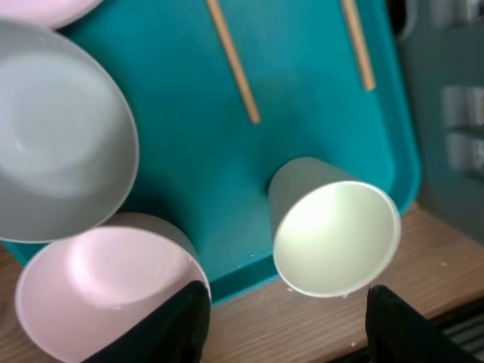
robot gripper, reach the chopstick at pixel (244, 91): which vertical image direction?
1. up 2. down
1
From the camera's perspective, does the teal tray at pixel (213, 156) sit right or left of the hand?
1. right 2. left
2
Which horizontal side of the robot's hand does the chopstick at pixel (244, 91) occupy in the photo?
1. right 2. left
2
